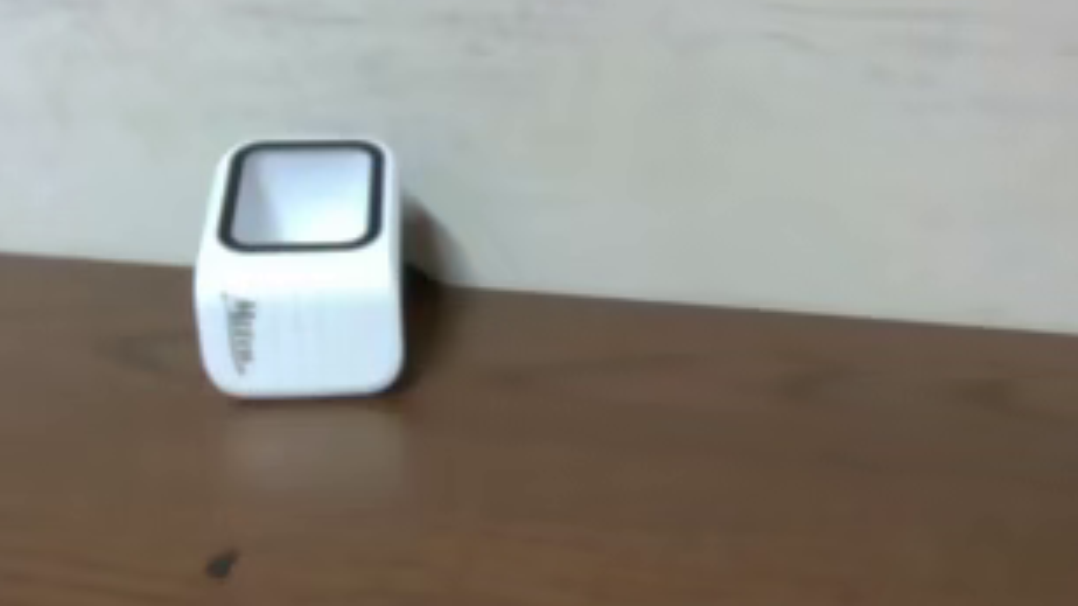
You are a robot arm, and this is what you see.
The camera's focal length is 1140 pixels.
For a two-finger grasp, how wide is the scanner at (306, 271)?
Roughly 9 centimetres.
